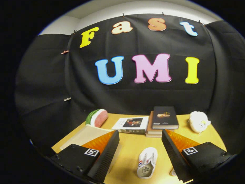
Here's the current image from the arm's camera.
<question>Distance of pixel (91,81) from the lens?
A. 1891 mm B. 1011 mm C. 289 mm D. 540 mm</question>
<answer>B</answer>
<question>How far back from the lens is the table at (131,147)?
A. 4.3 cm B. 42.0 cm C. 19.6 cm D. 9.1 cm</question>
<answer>B</answer>
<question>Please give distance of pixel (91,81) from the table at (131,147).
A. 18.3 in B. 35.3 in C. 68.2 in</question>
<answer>B</answer>
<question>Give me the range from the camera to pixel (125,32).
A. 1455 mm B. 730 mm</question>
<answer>B</answer>
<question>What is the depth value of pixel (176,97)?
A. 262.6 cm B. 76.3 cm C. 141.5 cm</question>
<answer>B</answer>
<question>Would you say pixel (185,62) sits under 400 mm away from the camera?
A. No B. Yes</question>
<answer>A</answer>
